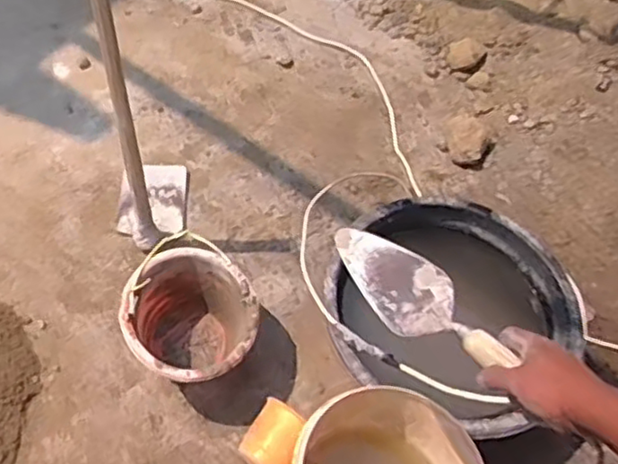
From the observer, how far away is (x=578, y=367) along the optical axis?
2.127ft

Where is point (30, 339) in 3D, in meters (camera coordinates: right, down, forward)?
(-0.637, 0.247, 1.475)

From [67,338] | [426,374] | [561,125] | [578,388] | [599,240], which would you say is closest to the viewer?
[578,388]

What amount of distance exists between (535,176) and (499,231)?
369 mm

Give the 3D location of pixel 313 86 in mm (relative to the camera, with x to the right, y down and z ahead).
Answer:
(9, -425, 1936)

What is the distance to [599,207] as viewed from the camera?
172.7 cm

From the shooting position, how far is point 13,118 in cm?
180.4

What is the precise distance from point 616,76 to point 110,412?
159.7 centimetres

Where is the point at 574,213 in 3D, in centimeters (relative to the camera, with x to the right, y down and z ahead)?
(64.3, -5.0, 172.0)

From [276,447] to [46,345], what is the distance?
0.571 meters

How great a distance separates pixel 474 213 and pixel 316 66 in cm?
73.1

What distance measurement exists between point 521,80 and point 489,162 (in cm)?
31.0

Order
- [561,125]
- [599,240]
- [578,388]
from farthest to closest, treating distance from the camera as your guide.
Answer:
[561,125], [599,240], [578,388]

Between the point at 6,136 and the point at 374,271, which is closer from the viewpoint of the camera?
the point at 374,271

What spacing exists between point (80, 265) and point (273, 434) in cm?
62.9

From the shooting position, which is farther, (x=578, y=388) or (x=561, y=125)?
(x=561, y=125)

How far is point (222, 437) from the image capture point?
143.9 cm

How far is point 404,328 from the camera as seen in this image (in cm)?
80.9

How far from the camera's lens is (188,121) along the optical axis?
6.006ft

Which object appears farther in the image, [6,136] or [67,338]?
[6,136]

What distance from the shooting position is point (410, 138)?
1.859 meters

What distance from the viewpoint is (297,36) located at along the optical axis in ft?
6.707

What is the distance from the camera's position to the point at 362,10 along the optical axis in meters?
2.122
